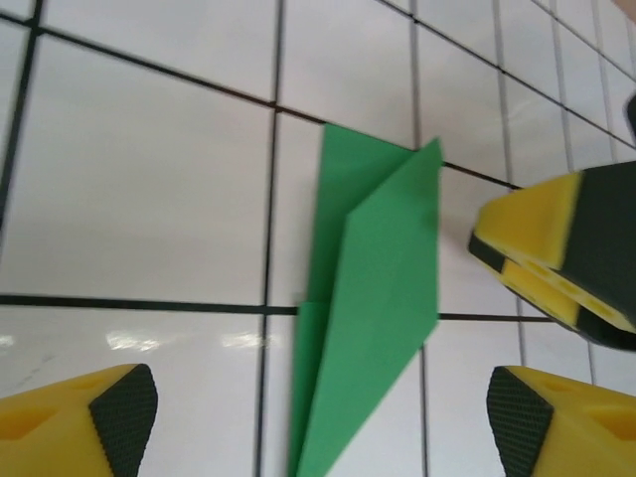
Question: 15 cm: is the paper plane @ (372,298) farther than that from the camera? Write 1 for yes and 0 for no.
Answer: 1

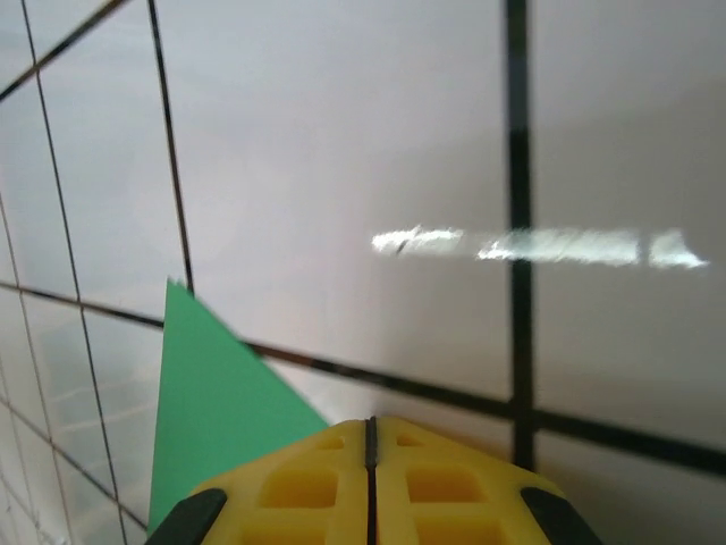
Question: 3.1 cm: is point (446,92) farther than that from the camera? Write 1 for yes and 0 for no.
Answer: 1

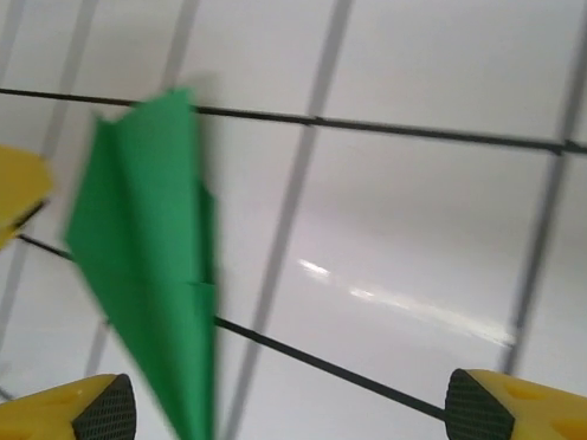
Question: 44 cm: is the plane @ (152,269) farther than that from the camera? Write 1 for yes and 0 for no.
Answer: 0

